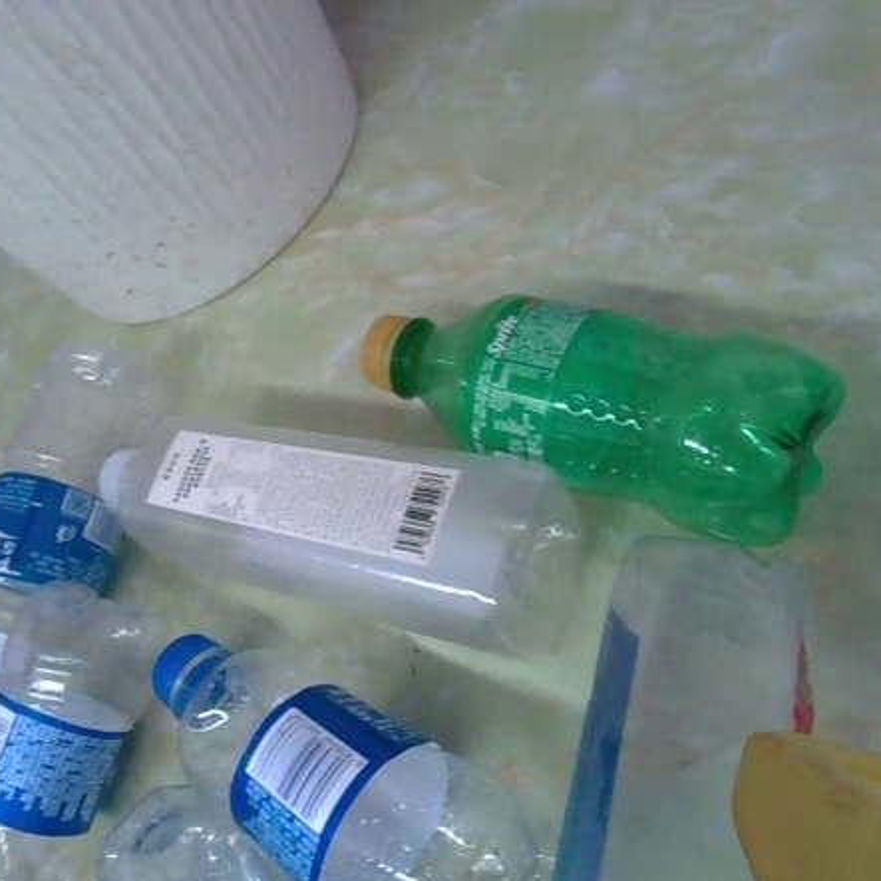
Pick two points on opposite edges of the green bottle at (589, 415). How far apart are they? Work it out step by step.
Physical span: about 5.6 cm
Edge pixels: (570, 486), (619, 312)
Span in the image = sqrt((619 - 570)^2 + (486 - 312)^2) = 181 px
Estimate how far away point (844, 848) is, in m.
0.074
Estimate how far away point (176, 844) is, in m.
0.247
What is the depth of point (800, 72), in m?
0.315
